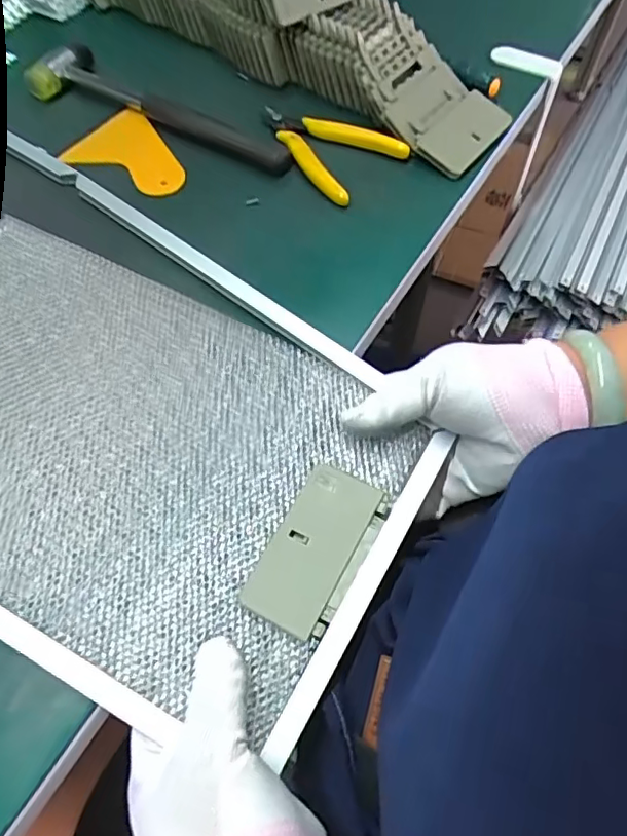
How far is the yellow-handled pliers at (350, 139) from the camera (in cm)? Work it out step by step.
Opposite edges: (264, 118), (411, 154)
True size across the view ~ 11.7 cm
Size in the image = sqrt((411 - 264)**2 + (154 - 118)**2) = 151 px
Focal length ~ 580 px
Distance from the camera = focal length * true size / size in the image = 580 * 11.7 / 151 = 44.9 cm
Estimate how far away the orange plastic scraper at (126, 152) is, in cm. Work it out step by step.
Opposite edges: (71, 145), (182, 188)
True size across the view ~ 9.3 cm
Size in the image = sqrt((182 - 71)**2 + (188 - 145)**2) = 119 px
Distance from the camera = focal length * true size / size in the image = 580 * 9.3 / 119 = 45.3 cm
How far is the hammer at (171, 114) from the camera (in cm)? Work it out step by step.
Opposite edges: (24, 71), (291, 158)
True size across the view ~ 22.7 cm
Size in the image = sqrt((291 - 24)**2 + (158 - 71)**2) = 281 px
Distance from the camera = focal length * true size / size in the image = 580 * 22.7 / 281 = 46.9 cm
